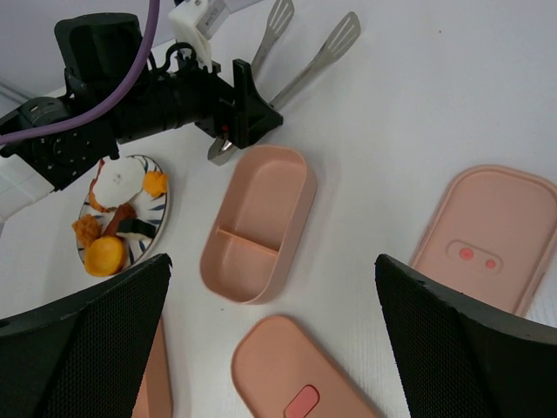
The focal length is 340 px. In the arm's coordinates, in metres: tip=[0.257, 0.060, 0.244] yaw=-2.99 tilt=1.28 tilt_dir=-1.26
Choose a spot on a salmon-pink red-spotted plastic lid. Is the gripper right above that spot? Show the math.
Salmon-pink red-spotted plastic lid: at (487, 239)
Where the gripper would land: (375, 306)
Gap right in the picture ≈ 0.110 m
Gap up in the picture ≈ 0.055 m
Picture right, in the arm's axes = (cos(yaw), sin(yaw)) = (cos(-2.99), sin(-2.99)) = (-0.989, -0.151)
Picture up, in the arm's axes = (-sin(yaw), cos(yaw)) = (0.151, -0.989)
Move = gap right × picture right + gap up × picture up = 0.110 × (-0.989, -0.151) + 0.055 × (0.151, -0.989) = (-0.100, -0.071) m
Goal = tip + move = (0.257, 0.060) + (-0.100, -0.071) = (0.157, -0.011) m
Distance to move = √((-0.100)² + (-0.071)²) = 0.123 m
Lined up (within 0.02 m)? 0.123 ≥ 0.02, so no
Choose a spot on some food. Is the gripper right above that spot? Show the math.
Food: at (105, 252)
Where the gripper would land: (375, 306)
Gap right in the picture ≈ -0.377 m
Gap up in the picture ≈ 0.087 m
Picture right, in the arm's axes = (cos(yaw), sin(yaw)) = (cos(-2.99), sin(-2.99)) = (-0.989, -0.151)
Picture up, in the arm's axes = (-sin(yaw), cos(yaw)) = (0.151, -0.989)
Move = gap right × picture right + gap up × picture up = -0.377 × (-0.989, -0.151) + 0.087 × (0.151, -0.989) = (0.386, -0.029) m
Goal = tip + move = (0.257, 0.060) + (0.386, -0.029) = (0.643, 0.031) m
Distance to move = √(0.386² + (-0.029)²) = 0.387 m
Lined up (within 0.02 m)? 0.387 ≥ 0.02, so no
